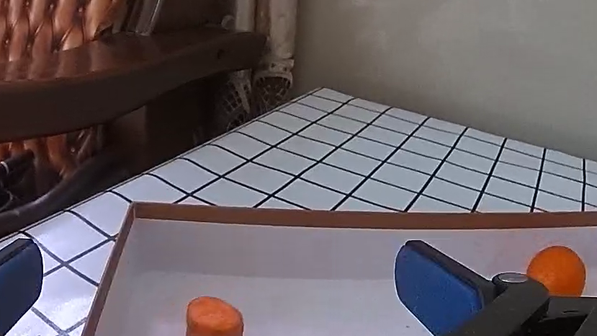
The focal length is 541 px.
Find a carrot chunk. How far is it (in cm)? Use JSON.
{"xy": [214, 331], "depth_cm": 23.0}
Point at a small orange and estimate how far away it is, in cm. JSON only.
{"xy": [557, 271], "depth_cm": 25.1}
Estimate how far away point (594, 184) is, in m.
0.426
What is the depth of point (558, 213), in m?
0.289
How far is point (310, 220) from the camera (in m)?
0.292
